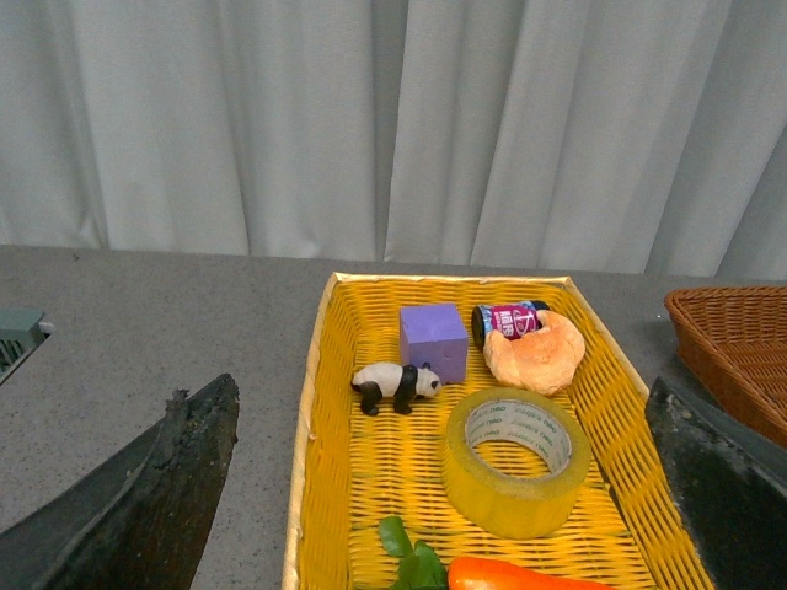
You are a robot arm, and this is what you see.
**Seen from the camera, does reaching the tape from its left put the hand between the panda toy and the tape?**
yes

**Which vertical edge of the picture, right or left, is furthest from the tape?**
left

